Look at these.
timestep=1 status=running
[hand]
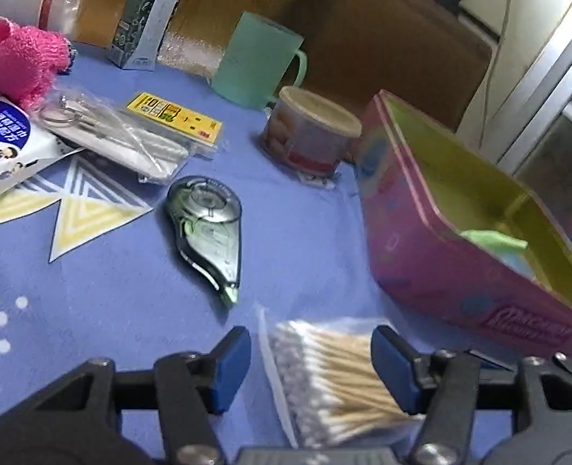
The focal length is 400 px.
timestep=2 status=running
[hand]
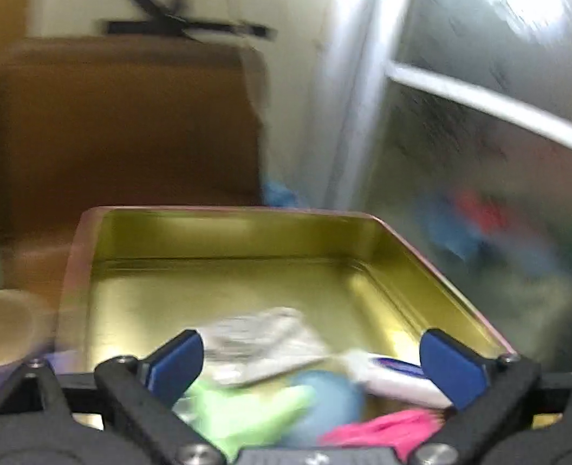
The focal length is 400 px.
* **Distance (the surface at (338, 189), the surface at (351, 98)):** 6 inches
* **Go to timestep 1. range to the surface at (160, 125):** 11 inches
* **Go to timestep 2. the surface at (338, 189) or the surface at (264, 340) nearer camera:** The surface at (264, 340)
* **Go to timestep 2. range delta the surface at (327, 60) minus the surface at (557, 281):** 6 inches
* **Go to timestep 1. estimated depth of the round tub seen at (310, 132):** 13 inches
